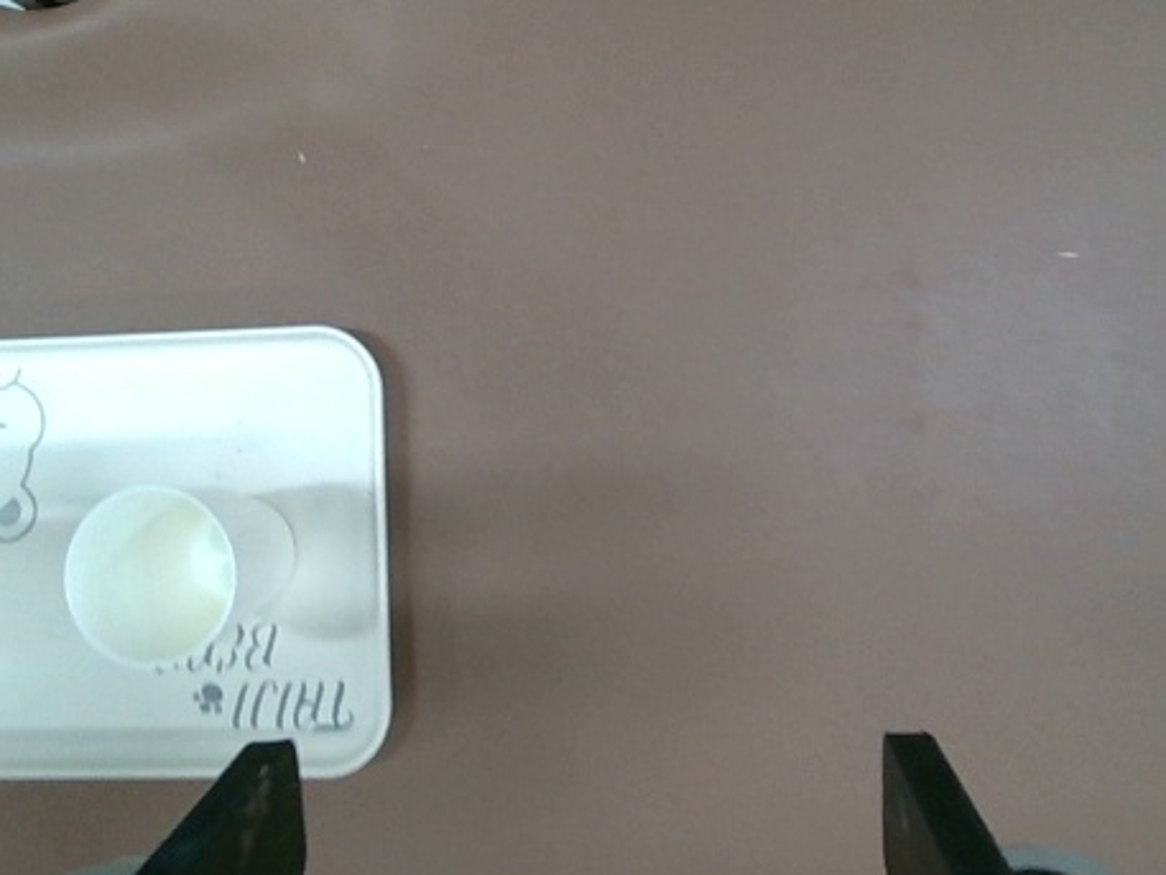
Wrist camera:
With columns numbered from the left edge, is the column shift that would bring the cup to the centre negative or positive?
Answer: Positive
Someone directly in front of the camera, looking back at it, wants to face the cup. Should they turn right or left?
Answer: Right
